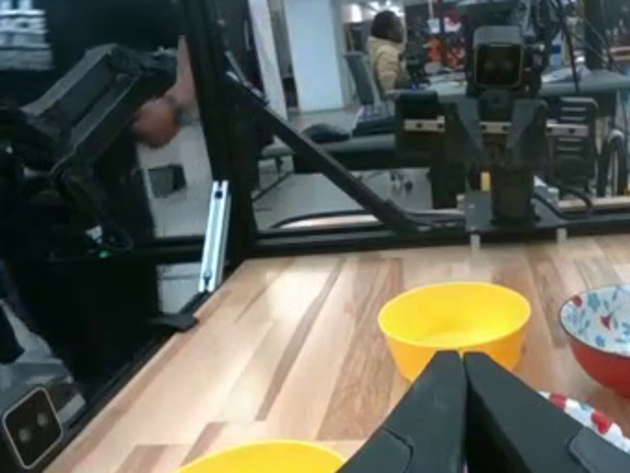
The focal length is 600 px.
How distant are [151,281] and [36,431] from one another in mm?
463

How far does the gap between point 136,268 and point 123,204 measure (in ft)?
0.313

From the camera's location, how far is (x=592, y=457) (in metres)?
0.061

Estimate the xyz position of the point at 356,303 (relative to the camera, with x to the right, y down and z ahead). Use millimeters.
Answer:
(44, 69, 619)

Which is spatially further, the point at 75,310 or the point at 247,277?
the point at 75,310

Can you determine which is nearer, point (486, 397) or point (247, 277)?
point (486, 397)

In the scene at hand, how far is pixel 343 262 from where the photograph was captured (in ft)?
2.455

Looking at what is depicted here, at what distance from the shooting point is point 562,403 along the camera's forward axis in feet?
1.045

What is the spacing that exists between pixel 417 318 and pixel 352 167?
859mm

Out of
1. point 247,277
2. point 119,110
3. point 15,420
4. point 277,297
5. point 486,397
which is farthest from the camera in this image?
point 119,110

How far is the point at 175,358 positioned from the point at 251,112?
351 millimetres

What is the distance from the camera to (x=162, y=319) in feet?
2.103

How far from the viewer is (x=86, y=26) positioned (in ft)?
2.892

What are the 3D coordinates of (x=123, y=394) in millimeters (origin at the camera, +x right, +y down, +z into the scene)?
(-156, 130, 514)

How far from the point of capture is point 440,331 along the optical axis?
491mm

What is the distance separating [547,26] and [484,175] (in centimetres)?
19.9

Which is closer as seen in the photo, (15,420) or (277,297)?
(15,420)

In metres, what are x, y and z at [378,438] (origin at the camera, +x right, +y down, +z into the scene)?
(0.008, 0.024, 0.070)

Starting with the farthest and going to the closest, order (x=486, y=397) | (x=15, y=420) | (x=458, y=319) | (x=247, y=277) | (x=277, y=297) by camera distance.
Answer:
1. (x=247, y=277)
2. (x=277, y=297)
3. (x=458, y=319)
4. (x=15, y=420)
5. (x=486, y=397)

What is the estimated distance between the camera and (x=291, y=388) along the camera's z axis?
479 mm

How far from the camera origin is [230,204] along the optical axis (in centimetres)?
80.7

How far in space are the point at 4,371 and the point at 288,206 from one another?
1.578 m

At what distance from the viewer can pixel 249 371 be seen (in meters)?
0.514
